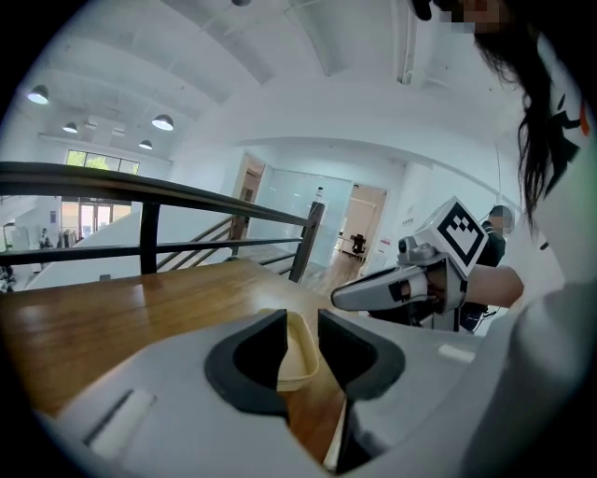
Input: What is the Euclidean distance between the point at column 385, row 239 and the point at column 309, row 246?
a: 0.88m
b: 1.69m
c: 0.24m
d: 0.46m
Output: b
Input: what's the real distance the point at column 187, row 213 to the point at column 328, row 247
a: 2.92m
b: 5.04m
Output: a
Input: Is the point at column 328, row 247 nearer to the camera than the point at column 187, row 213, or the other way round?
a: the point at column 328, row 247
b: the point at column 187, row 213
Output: b
